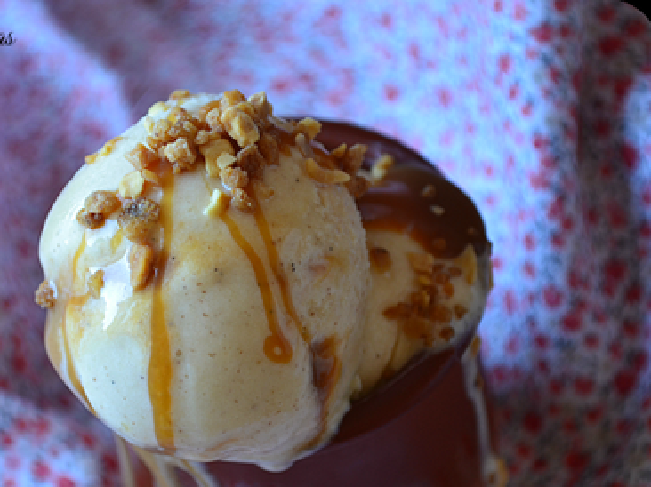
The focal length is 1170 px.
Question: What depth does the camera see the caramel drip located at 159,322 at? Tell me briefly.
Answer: Along the camera's viewing axis, the caramel drip located at 159,322 is 7.6 inches out.

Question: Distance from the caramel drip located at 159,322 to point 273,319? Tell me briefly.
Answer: As the crow flies, point 273,319 to the caramel drip located at 159,322 is 0.8 inches.

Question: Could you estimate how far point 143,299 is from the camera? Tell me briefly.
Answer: Point 143,299 appears at a camera distance of 7.6 inches.

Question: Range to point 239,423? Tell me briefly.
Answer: The distance from the camera to point 239,423 is 7.9 inches.

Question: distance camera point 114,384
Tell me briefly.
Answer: The distance from the camera to point 114,384 is 7.9 inches.

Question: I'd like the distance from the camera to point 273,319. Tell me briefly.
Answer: From the lens, point 273,319 is about 7.7 inches away.

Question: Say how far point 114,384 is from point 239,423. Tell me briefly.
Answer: The estimated distance from point 239,423 to point 114,384 is 0.9 inches.

